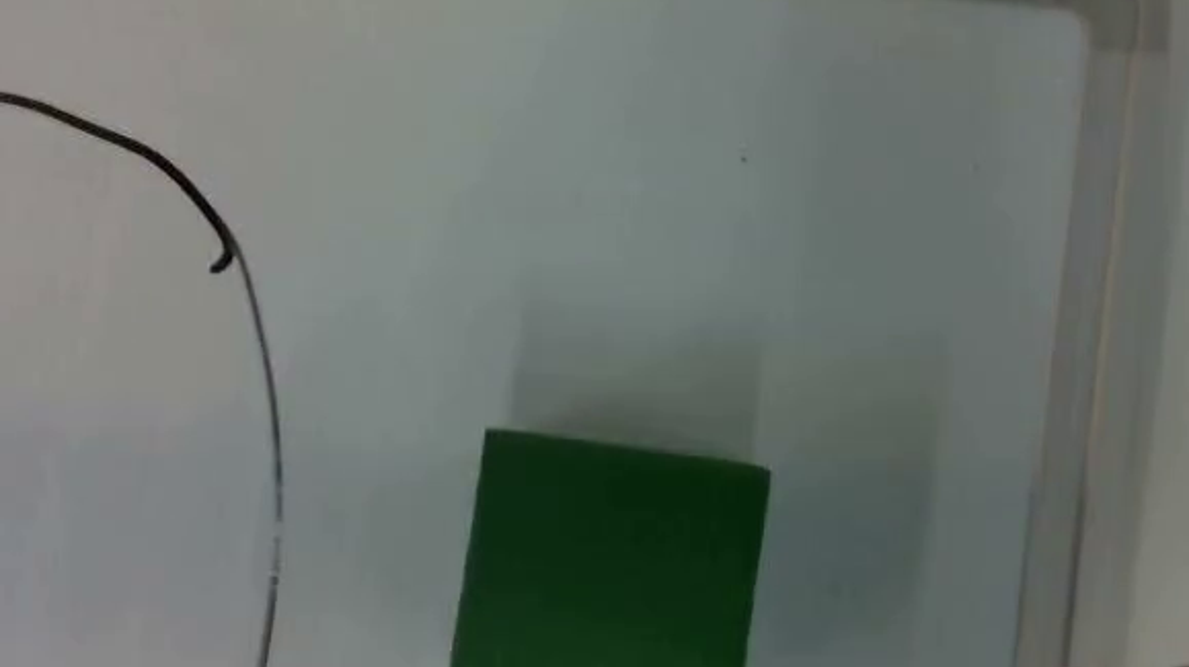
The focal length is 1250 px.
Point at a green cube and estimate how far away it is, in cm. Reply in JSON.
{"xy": [604, 614], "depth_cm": 20.7}
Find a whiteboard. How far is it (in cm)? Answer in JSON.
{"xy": [727, 212], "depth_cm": 26.3}
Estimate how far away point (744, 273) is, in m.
0.262
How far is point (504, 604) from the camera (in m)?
0.208
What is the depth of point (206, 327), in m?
0.264
